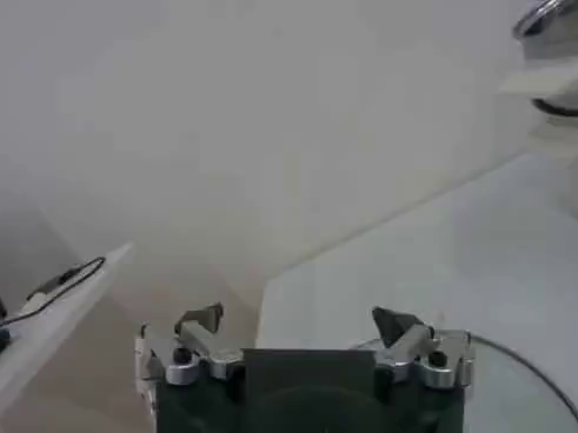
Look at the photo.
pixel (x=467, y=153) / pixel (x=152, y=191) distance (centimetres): 54.4
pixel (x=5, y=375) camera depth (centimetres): 36.2
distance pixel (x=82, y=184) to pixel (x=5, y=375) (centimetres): 40.4
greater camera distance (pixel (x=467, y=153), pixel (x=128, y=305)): pixel (x=128, y=305)
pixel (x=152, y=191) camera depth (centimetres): 69.2
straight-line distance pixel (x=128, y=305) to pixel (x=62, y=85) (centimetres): 43.4
